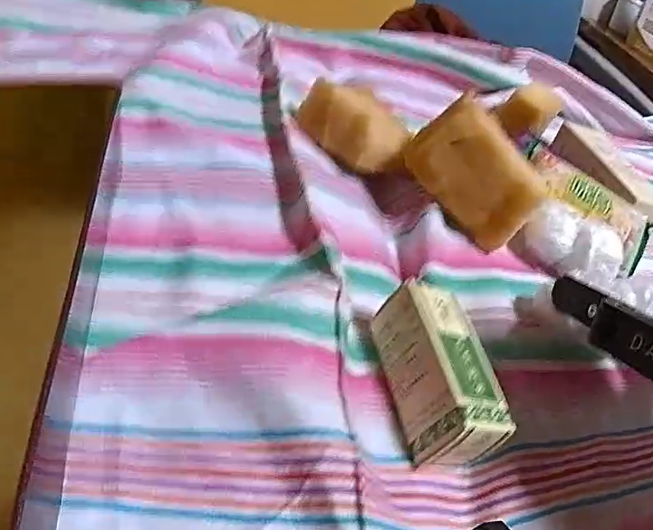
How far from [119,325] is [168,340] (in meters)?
0.025

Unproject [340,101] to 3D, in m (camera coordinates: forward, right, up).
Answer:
(0.328, 0.011, 0.099)

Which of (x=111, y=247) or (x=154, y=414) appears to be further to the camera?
(x=111, y=247)

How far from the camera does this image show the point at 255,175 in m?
0.310

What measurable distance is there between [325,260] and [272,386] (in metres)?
0.074

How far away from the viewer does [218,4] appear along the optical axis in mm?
895

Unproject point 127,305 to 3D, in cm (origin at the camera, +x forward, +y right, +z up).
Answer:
(22.4, -8.4, -1.6)

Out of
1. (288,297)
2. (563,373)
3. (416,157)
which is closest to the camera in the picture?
(288,297)

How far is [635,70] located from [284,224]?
3.942 feet

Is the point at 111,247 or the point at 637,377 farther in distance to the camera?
the point at 637,377

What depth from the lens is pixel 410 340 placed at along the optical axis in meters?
0.218

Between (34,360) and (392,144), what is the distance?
227 millimetres

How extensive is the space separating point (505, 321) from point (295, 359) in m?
0.123

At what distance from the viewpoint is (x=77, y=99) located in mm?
268

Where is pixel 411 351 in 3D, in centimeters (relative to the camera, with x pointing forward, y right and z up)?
(21.6, 3.4, -3.3)

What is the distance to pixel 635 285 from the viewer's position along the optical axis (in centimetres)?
27.0

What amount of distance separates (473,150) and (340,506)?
0.205 meters

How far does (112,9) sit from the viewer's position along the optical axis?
0.455m

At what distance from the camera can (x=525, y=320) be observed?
279 mm

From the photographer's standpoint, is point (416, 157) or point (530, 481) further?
point (416, 157)

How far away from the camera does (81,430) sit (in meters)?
0.176

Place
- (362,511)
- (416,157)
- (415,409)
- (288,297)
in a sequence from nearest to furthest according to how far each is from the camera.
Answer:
1. (362,511)
2. (415,409)
3. (288,297)
4. (416,157)

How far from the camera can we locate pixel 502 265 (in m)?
0.311
